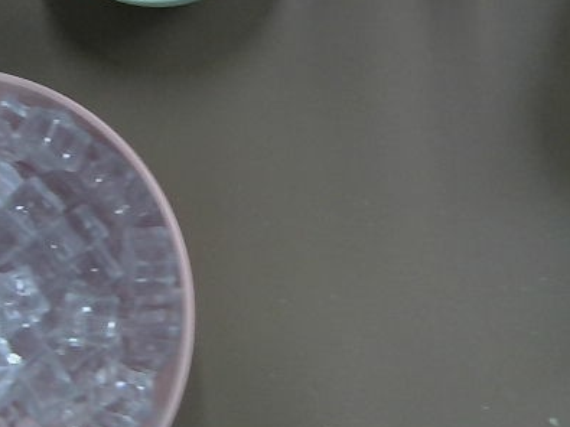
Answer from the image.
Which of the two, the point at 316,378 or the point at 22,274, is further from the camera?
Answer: point at 316,378
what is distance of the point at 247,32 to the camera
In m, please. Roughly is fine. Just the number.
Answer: 0.36
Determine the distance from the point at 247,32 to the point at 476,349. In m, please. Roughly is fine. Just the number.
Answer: 0.21
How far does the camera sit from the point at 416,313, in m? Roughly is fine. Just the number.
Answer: 0.36
